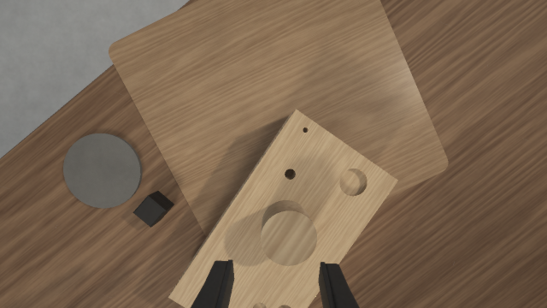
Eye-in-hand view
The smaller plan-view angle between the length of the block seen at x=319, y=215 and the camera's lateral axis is 56°.
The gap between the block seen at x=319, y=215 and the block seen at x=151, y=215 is 5.3 centimeters.
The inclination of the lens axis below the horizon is 86°.
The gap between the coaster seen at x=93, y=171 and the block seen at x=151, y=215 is 1.8 centimeters.
